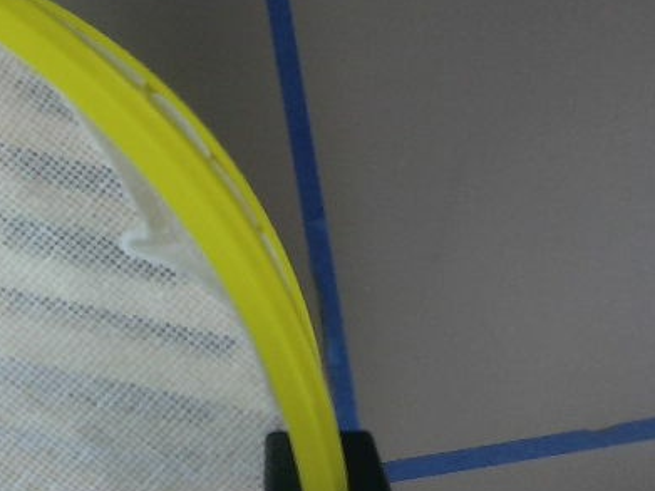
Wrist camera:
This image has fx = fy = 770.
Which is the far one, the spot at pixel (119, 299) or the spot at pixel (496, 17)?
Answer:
The spot at pixel (496, 17), by depth.
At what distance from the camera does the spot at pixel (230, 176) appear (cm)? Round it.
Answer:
Roughly 14 cm.
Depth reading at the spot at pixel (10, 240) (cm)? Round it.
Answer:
The spot at pixel (10, 240) sits about 15 cm away.
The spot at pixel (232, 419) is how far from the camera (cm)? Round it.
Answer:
It's 16 cm away.
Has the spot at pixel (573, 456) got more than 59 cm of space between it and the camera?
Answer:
Nope.
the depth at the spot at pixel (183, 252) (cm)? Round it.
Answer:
The depth is 15 cm.
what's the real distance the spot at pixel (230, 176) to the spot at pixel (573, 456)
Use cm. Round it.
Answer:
Somewhere around 29 cm.
